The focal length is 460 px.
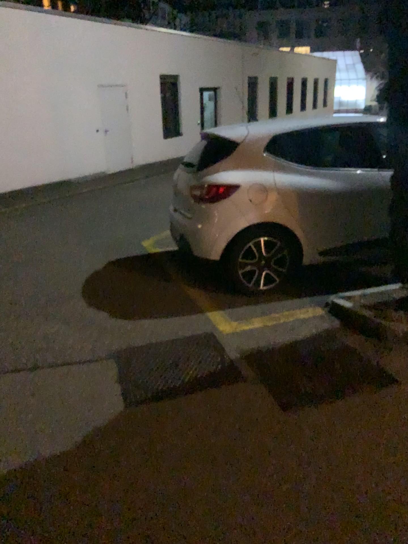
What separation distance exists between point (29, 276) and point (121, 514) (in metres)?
3.28

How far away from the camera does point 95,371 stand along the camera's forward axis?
284 centimetres

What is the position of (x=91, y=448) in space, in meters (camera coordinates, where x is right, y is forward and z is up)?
(-0.53, 2.16, -0.86)

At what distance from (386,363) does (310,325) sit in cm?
72

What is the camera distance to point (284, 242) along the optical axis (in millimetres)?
3816

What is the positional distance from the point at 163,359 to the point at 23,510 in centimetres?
126

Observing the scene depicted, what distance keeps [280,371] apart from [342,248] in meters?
1.55

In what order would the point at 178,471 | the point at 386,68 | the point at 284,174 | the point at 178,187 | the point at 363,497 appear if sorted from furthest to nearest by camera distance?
the point at 178,187 > the point at 284,174 > the point at 386,68 > the point at 178,471 > the point at 363,497

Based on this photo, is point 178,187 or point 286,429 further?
point 178,187

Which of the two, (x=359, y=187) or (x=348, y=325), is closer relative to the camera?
(x=348, y=325)

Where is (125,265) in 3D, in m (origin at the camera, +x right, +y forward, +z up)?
(-0.83, 4.87, 0.00)

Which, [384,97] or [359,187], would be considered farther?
[359,187]

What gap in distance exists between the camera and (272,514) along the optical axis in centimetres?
176

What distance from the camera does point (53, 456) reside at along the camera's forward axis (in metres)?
2.12

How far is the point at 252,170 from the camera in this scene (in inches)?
142

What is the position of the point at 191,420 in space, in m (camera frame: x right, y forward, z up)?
(-0.06, 2.32, -0.79)

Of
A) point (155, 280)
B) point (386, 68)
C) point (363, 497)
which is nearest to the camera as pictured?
point (363, 497)

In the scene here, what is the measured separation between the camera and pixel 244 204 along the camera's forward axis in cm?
357

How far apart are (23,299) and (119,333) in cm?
122

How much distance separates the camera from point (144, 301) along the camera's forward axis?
12.7 feet

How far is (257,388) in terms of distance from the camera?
8.39 ft

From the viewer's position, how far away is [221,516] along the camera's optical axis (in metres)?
1.76

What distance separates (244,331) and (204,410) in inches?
38.5
